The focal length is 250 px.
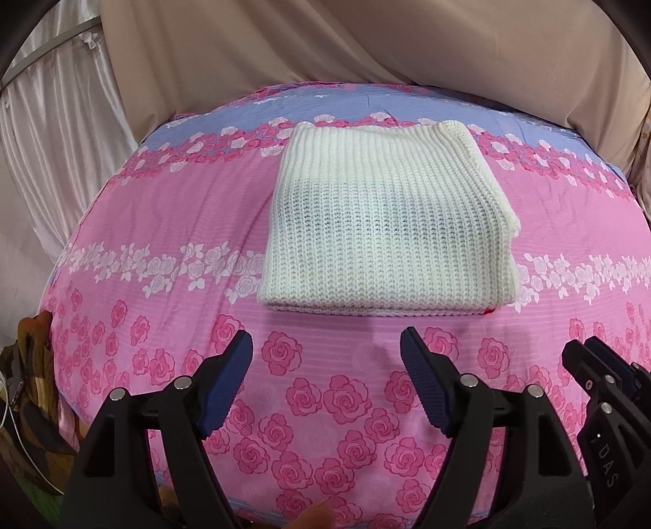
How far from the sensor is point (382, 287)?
0.18 metres

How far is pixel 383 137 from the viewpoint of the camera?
260mm

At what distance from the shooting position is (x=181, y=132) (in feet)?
1.58

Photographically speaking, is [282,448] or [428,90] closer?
[282,448]

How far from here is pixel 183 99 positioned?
0.53 m

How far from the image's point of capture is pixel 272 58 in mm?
483

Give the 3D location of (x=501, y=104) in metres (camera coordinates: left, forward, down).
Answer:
(-0.462, 0.427, -0.418)

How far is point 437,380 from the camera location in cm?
7.6

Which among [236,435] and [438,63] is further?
[438,63]

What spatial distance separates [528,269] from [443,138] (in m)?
0.18

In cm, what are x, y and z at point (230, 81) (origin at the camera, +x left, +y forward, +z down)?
(25.8, 51.7, -50.6)

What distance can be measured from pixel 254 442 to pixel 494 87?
76.9cm

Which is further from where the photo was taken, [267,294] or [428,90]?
[428,90]

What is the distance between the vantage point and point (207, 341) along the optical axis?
215 mm

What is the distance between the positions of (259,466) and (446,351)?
192 millimetres

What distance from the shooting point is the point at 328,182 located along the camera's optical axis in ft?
0.71

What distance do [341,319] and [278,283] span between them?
0.07m

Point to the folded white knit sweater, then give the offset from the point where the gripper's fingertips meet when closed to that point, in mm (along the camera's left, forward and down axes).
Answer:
(391, 236), offset (-55, 70, -58)
